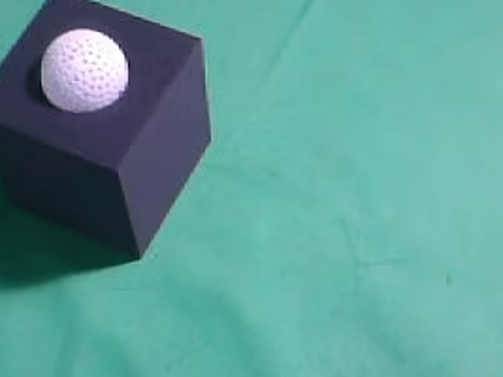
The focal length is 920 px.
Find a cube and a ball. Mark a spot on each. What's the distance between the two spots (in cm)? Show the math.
Cube: pixel (95, 146), depth ≈ 39.9 cm
Ball: pixel (83, 70), depth ≈ 40.6 cm
Difference in the image plane ≈ 3.4 cm
Depth difference = 40.6 - 39.9 = 0.7 cm
Total distance = √(difference in the image plane² + depth difference²) = √(3.4² + 0.7²) = 3.5 cm
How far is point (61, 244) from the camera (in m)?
0.47
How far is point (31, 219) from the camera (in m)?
0.48
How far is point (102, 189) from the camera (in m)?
0.41
